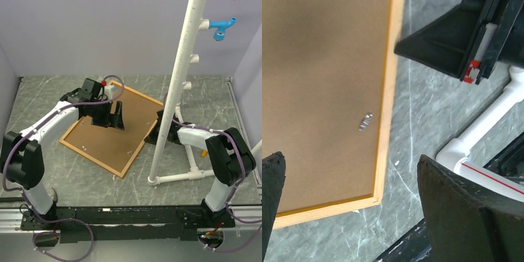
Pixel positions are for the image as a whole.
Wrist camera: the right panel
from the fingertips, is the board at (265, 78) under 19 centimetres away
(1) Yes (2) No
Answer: (1)
